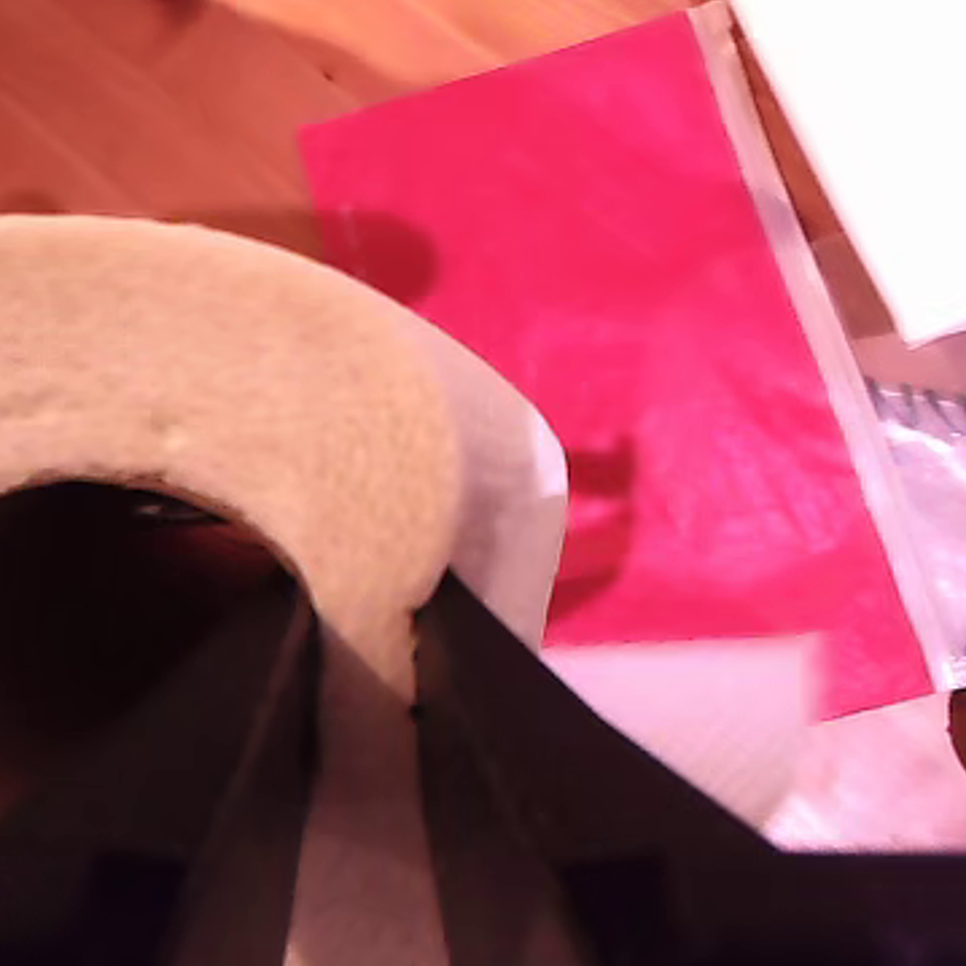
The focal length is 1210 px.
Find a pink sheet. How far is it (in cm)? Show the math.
Location: (566, 184)
Endpoints: (489, 77), (696, 640)
Span in the image = √((696 - 489)² + (640 - 77)²) = 600 px
Actual span ≈ 22.3 cm
Depth = focal length × actual span / span in the image = 1210 × 22.3 / 600 = 45.0 cm
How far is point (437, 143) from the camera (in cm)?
47.5
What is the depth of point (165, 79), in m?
0.508
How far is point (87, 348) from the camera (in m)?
0.109
